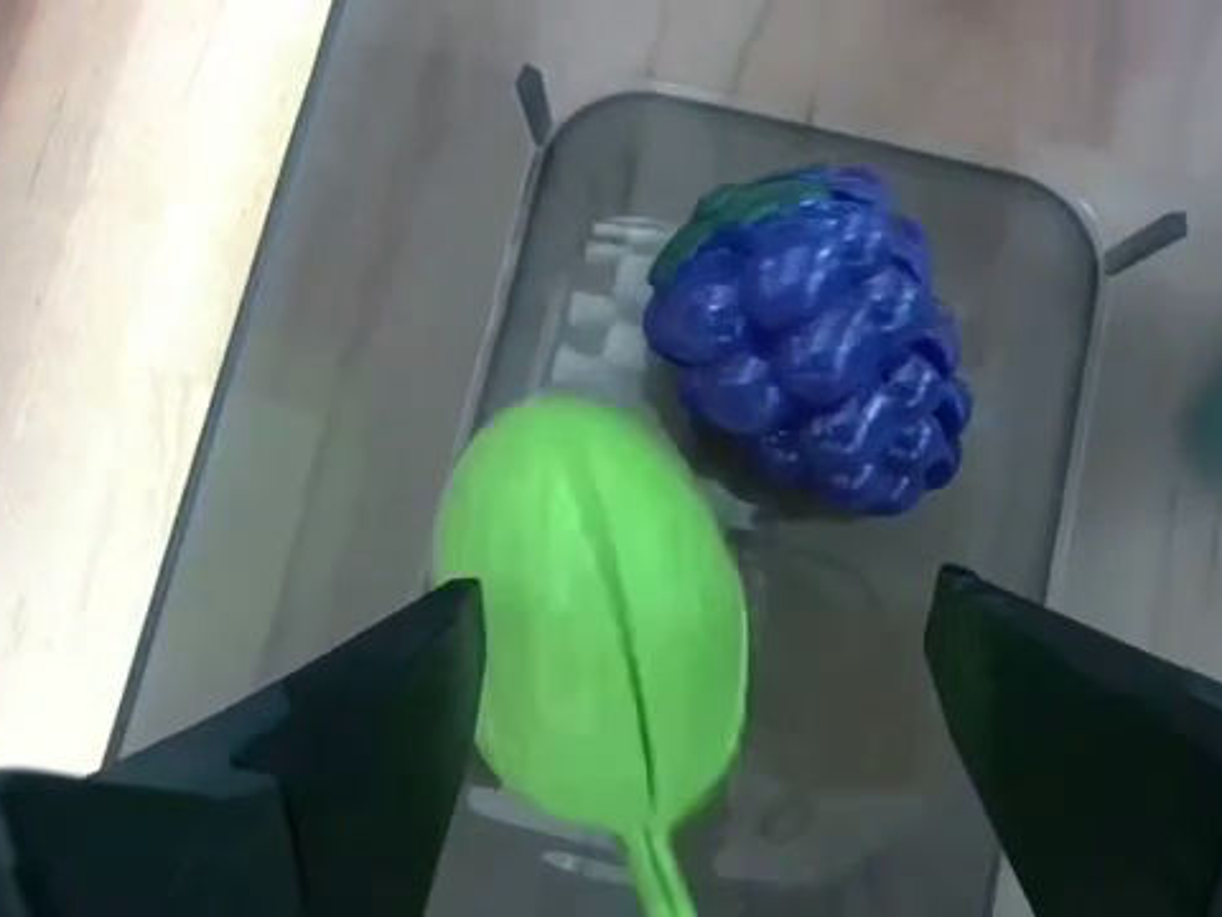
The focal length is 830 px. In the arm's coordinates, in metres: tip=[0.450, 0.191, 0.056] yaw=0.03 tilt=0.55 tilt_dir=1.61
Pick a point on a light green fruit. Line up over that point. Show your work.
Light green fruit: at (579, 526)
Where the gripper would land: (697, 612)
Error right in the image ~ -0.017 m
Error up in the image ~ 0.012 m
Image right, in the arm's axes = (cos(yaw), sin(yaw)) = (cos(0.03), sin(0.03)) = (1.000, 0.030)
Image up, in the arm's axes = (-sin(yaw), cos(yaw)) = (-0.030, 1.000)
Move = error right * image right + error up * image up = -0.017 * (1.000, 0.030) + 0.012 * (-0.030, 1.000) = (-0.017, 0.011) m
Goal = tip + move = (0.450, 0.191) + (-0.017, 0.011) = (0.433, 0.202) m
Length of the move = sqrt((-0.017)**2 + 0.011**2) = 0.02025 m
Already lined up (within 0.02 m)? 0.02025 >= 0.02, so no
